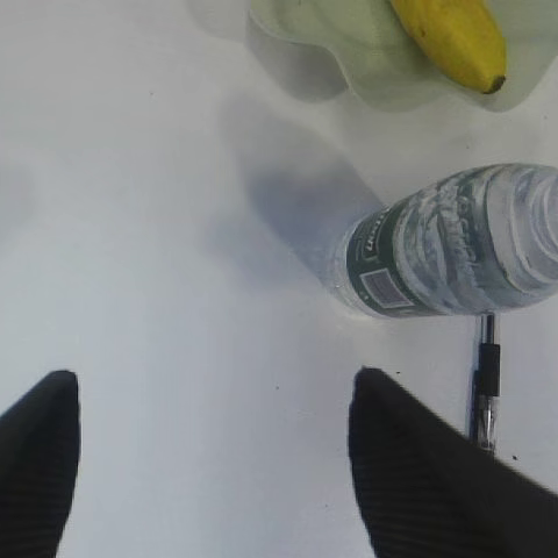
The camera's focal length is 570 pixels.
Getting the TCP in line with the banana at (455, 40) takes 13.1 centimetres right and 7.2 centimetres up.
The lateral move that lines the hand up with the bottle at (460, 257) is 9.4 centimetres right.
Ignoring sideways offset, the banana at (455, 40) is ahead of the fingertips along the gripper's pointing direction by 23.1 centimetres.
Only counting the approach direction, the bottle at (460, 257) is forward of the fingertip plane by 10.3 centimetres.
